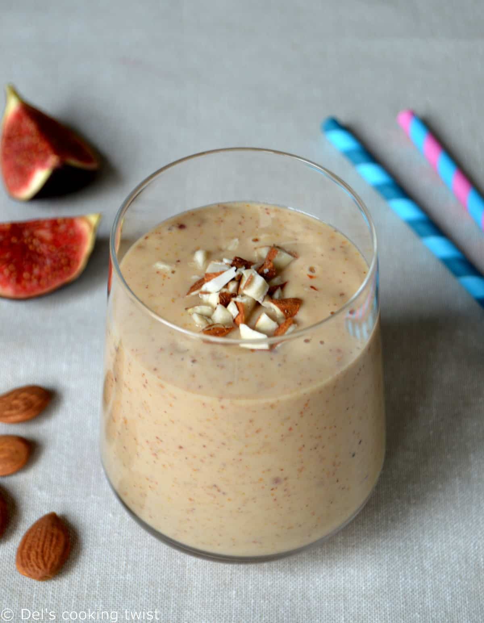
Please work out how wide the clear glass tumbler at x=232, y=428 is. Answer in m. Just about 0.078 m.
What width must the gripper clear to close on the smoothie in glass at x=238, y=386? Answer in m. That'd be about 0.078 m.
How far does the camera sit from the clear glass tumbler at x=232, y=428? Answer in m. 0.320 m.
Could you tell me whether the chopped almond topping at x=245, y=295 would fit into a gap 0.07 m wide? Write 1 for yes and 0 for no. 1
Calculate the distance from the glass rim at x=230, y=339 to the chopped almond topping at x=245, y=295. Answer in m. My estimate is 0.032 m.
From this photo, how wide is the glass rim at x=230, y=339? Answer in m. About 0.074 m.
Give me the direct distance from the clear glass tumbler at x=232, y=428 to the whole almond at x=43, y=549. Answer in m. It comes to 0.090 m.
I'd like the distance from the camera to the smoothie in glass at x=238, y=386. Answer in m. It's about 0.315 m away.
